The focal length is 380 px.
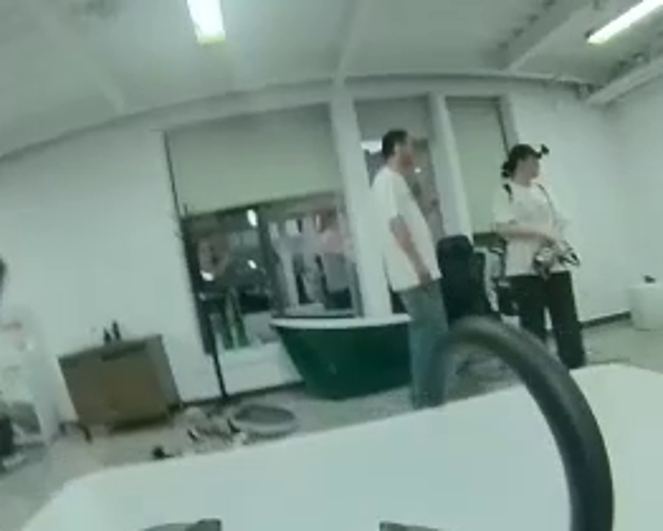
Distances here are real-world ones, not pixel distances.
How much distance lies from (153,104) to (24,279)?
1947 mm

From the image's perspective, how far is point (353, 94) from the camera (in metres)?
3.516

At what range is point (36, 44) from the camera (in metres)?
2.004

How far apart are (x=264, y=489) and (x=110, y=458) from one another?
7.364 ft

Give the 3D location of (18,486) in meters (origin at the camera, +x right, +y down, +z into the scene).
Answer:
(-2.084, 1.392, 1.784)

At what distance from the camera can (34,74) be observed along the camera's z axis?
2263 mm

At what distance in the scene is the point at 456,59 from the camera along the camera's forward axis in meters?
3.437

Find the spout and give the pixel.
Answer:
(547, 408)

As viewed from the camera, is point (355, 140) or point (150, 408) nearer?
point (150, 408)

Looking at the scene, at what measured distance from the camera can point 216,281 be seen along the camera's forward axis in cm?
329.8

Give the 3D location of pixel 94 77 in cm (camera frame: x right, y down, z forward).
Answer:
(-160.4, -138.4, 234.4)

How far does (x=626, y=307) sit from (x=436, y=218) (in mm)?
2377

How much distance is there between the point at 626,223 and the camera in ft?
12.353

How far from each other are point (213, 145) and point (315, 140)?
35.87 inches

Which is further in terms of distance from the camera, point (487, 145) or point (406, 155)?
point (487, 145)

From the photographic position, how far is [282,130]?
3472mm

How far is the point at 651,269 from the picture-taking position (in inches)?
138.72

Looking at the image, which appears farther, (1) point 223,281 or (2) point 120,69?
(1) point 223,281
